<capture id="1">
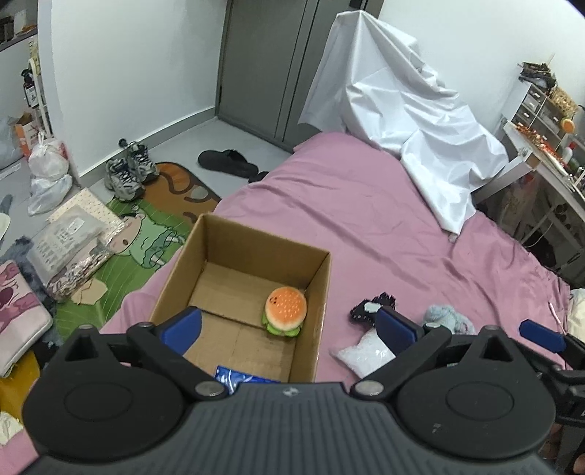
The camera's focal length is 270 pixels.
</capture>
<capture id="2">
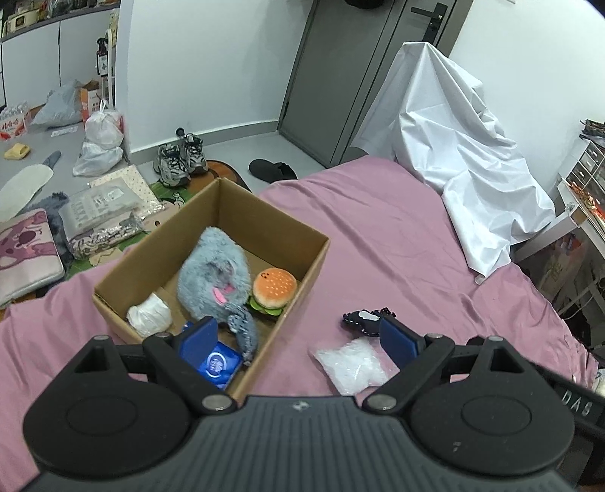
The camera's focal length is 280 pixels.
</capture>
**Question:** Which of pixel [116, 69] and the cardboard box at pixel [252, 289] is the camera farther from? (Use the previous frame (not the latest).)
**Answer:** pixel [116, 69]

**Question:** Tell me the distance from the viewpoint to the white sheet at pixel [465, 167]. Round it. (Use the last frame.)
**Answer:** 67 centimetres

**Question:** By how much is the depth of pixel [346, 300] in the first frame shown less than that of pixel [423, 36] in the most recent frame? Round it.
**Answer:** 44 centimetres

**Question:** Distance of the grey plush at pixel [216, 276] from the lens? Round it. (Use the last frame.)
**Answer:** 28 centimetres

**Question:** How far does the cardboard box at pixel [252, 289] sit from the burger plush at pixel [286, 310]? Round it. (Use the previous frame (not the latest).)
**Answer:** 6 centimetres

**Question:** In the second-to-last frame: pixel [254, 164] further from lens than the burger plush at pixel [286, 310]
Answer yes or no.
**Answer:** yes

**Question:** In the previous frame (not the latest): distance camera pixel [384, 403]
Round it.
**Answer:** 5 centimetres

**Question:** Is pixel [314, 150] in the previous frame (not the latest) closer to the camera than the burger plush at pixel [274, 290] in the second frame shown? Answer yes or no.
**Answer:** no

